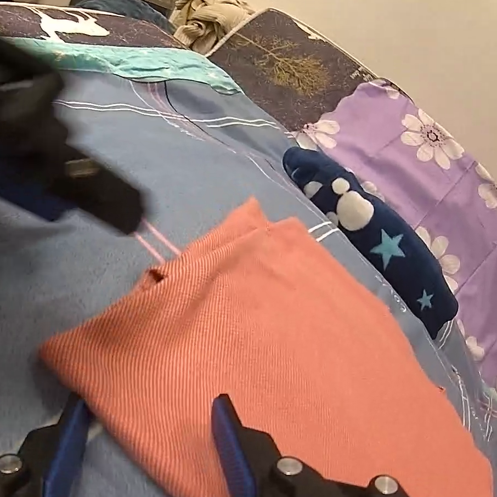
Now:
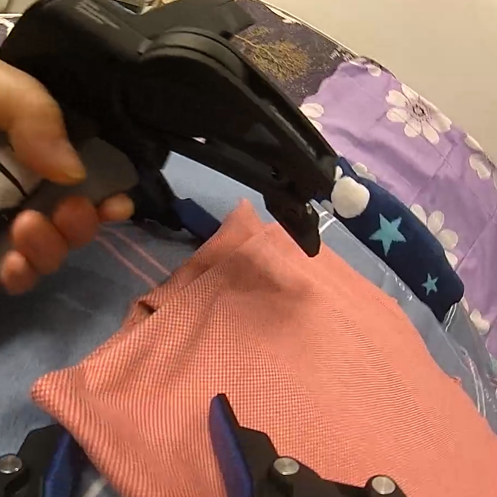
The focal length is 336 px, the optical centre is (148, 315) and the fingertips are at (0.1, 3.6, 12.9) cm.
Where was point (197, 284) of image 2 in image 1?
[203, 259]
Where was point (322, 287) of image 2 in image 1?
[319, 283]
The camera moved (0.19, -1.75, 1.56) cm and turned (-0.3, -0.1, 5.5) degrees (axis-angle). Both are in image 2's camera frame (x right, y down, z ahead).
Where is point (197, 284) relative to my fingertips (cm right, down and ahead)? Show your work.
In image 1: (203, 259)
Lens distortion: small
Without the rotation = (203, 259) rotated by (0.3, 0.1, -5.5) degrees = (198, 252)
Disparity in y = 252 - 284 = -32 px
Pixels from centre = 252 - 315 = -63 px
Depth = (focal length · move down - pixels from centre · move ahead) / disparity = (336 · (-1.75) - (-63) · 1.56) / (-32) = (-588 - (-98.28)) / (-32) = -489.72 / (-32) = 15.3 cm
Right of the camera = (x - centre x) · depth / focal length = (197 - 148) · 15.3 / 336 = 2.2 cm
Down from the camera = (y - centre y) · depth / focal length = (284 - 315) · 15.3 / 336 = -1.4 cm
Offset = (right, down, depth) - fingertips = (2.2, -1.4, 15.3) - (0.1, 3.6, 12.9) = (2.1, -5.0, 2.4) cm
Between the fingers? no
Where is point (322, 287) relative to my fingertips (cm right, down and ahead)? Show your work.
In image 1: (319, 283)
Lens distortion: too large to triangulate
Depth by eye ≈ 20.5 cm
Right of the camera ≈ 11.8 cm
Down from the camera ≈ -1.9 cm
Offset = (right, down, depth) - fingertips = (11.8, -1.9, 20.5) - (0.1, 3.6, 12.9) = (11.7, -5.5, 7.6) cm
Between the fingers? no
